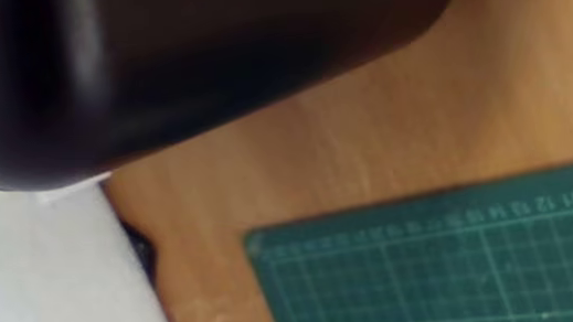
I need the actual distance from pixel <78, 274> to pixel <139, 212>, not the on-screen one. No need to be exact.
roughly 7 centimetres
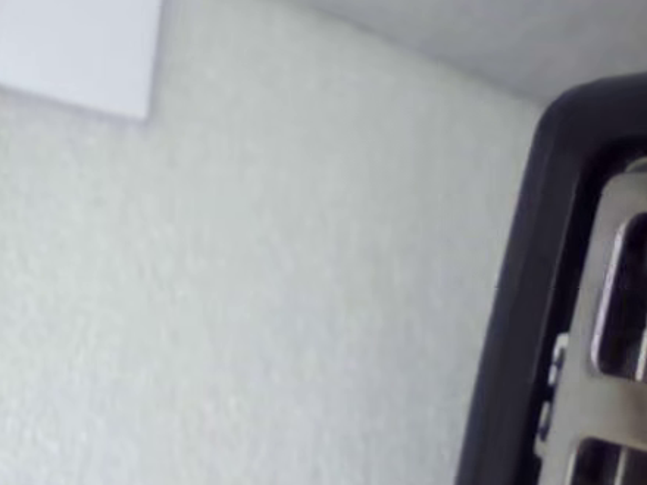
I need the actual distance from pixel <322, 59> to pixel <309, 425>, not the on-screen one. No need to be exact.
roughly 17 centimetres
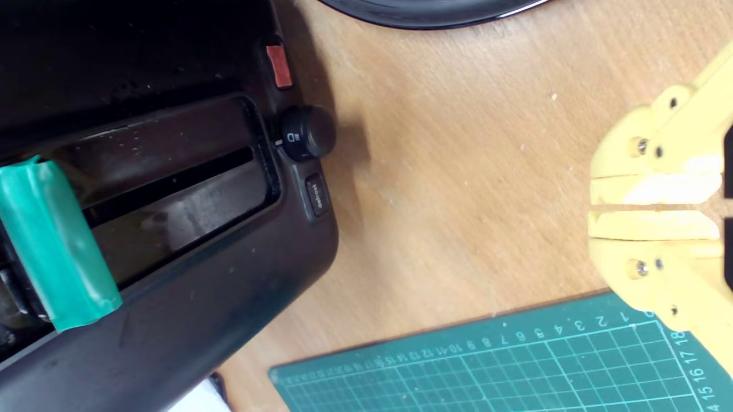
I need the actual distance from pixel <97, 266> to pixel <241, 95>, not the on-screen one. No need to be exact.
roughly 14 centimetres
